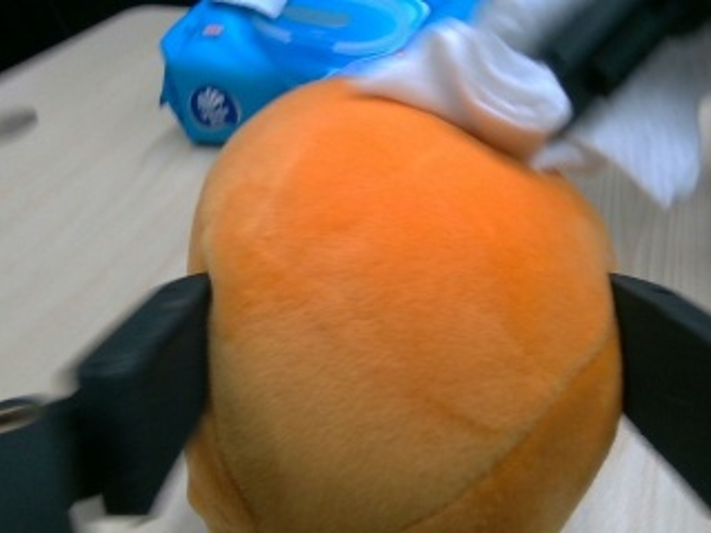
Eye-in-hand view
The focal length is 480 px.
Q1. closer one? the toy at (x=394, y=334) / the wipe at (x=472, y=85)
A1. I'd say the toy.

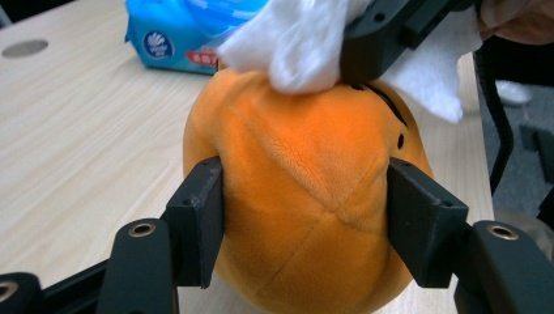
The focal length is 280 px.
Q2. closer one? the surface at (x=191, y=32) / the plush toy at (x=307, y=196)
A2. I'd say the plush toy at (x=307, y=196).

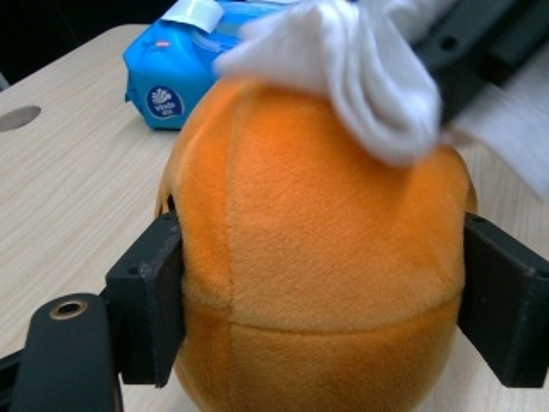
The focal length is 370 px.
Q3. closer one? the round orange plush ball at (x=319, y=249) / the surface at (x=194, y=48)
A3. I'd say the round orange plush ball at (x=319, y=249).

